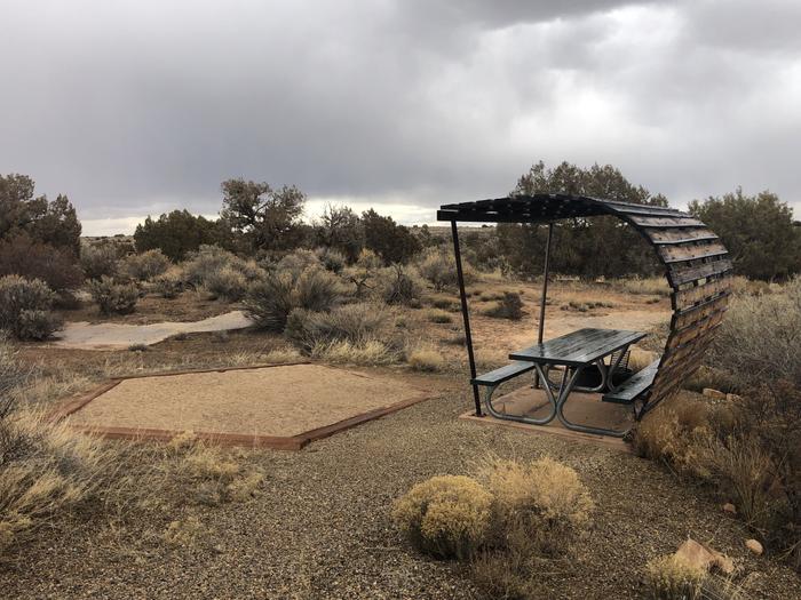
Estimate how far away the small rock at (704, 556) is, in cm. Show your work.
Edge pixels: (678, 547), (731, 573)
Physical span ≈ 30.3 cm
Span in the image = √((731 − 678)² + (573 − 547)²) = 59 px
Focal length ≈ 610 px
Depth = focal length × physical span ÷ span in the image = 610 × 30.3 ÷ 59 = 313.3 cm
